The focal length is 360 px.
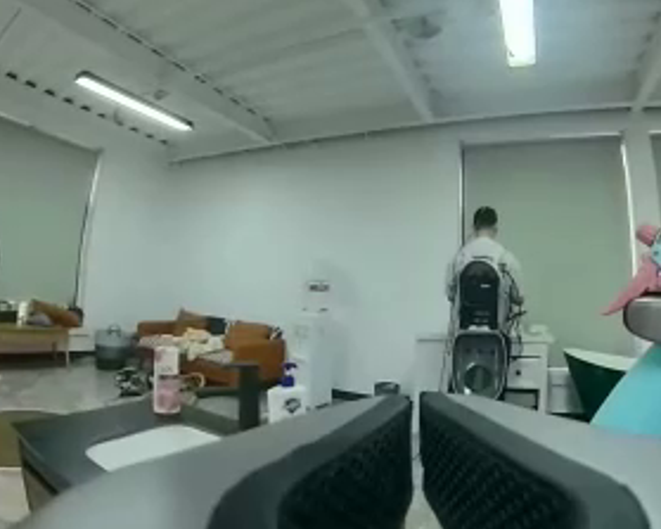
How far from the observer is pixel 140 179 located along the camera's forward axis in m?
4.582

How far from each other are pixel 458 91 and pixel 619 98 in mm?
1437

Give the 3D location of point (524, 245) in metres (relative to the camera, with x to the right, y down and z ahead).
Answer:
(1.684, -0.131, 2.812)

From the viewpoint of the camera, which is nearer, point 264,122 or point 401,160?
point 401,160

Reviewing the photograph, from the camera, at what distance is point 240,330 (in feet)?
13.021

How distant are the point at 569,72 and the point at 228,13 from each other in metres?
2.665

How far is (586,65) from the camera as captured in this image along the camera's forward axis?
203.6 centimetres

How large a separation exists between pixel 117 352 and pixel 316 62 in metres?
3.577

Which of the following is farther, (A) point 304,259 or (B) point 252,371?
(A) point 304,259

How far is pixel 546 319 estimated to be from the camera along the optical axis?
2708 millimetres

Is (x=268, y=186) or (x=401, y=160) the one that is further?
(x=268, y=186)

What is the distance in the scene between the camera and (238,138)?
4182 millimetres

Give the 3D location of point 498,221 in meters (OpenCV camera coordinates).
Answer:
(1.489, -0.357, 2.918)

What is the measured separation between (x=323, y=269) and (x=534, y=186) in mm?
2108

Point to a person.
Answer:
(486, 247)

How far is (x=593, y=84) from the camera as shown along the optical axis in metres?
2.245

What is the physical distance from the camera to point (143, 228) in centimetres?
466.3

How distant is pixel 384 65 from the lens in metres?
2.534
